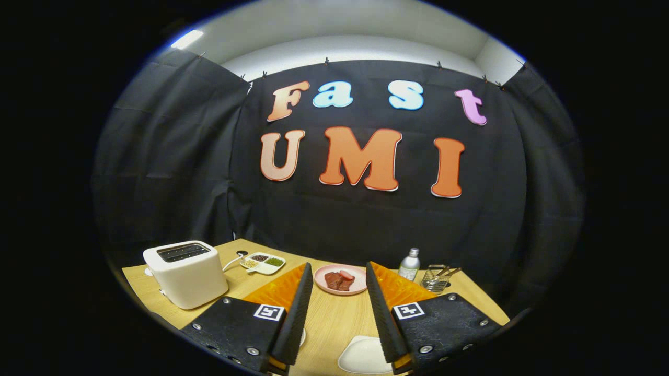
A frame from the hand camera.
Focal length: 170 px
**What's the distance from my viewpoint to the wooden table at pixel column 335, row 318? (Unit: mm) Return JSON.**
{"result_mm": 319}

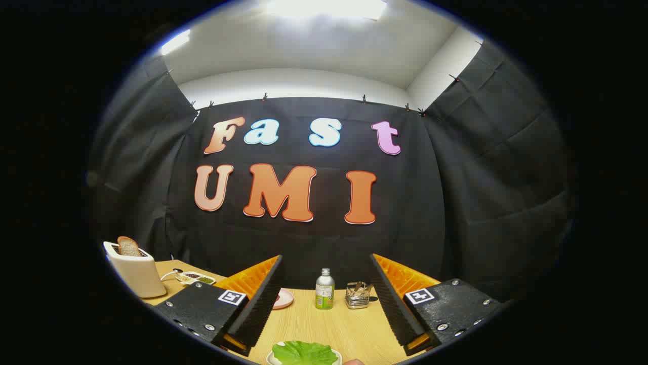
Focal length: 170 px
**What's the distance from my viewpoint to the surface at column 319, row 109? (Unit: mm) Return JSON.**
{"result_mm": 1019}

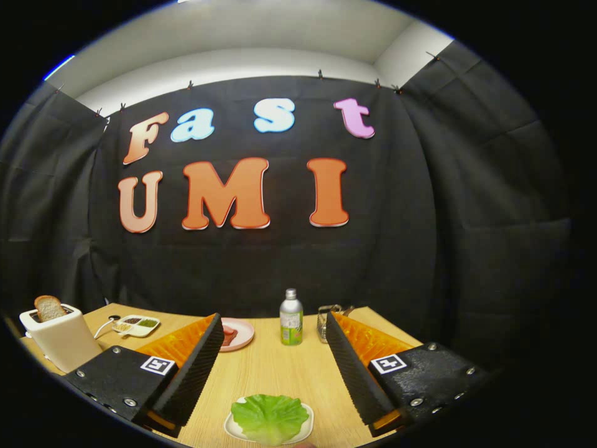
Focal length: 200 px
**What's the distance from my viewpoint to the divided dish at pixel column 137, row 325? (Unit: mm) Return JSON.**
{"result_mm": 421}

